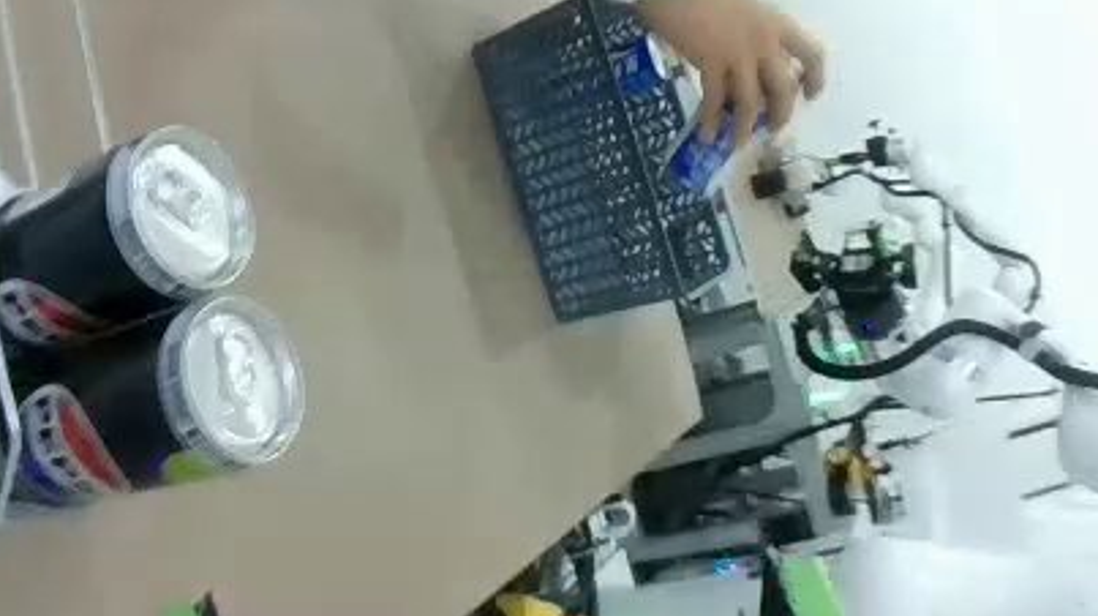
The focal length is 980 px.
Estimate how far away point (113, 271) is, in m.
0.294
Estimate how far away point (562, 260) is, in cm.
90.2
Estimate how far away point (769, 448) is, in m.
2.927
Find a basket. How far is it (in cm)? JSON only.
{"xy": [625, 235], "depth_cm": 86.7}
